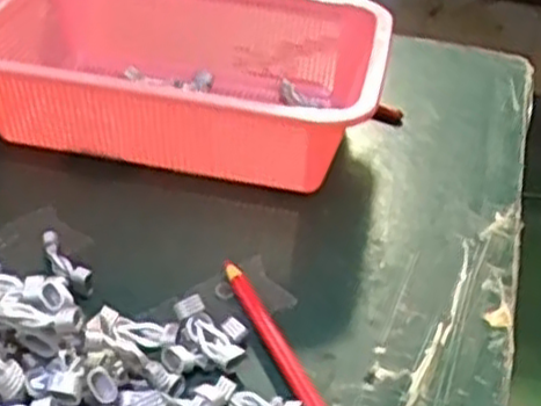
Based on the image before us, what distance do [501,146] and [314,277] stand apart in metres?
0.210

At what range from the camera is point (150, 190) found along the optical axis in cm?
52.3

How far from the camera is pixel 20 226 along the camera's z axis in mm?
486

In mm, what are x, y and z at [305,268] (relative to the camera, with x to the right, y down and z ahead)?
(19, 36, 465)

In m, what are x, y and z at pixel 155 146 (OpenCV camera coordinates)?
(-0.071, -0.035, 0.524)

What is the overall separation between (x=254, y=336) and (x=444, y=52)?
1.283 ft

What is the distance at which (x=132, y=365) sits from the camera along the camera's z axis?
38.0 cm

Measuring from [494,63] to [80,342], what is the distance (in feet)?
1.551

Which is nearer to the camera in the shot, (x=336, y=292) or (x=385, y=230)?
(x=336, y=292)

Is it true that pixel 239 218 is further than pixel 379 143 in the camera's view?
No

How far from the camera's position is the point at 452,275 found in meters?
0.480

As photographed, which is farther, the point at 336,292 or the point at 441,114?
the point at 441,114

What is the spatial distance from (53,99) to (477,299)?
27.7cm

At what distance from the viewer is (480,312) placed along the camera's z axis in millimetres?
459

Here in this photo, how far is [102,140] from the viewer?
0.530 m

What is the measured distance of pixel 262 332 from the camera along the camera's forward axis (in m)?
0.422

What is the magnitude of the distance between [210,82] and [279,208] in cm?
14.7

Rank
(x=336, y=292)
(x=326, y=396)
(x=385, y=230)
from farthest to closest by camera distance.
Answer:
(x=385, y=230)
(x=336, y=292)
(x=326, y=396)

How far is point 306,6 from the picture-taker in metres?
0.617

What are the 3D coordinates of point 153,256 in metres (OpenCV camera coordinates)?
(-0.066, 0.031, 0.480)

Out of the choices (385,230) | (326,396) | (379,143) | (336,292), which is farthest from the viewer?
(379,143)

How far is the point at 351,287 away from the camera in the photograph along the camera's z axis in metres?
0.465

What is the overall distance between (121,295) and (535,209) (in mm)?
1444
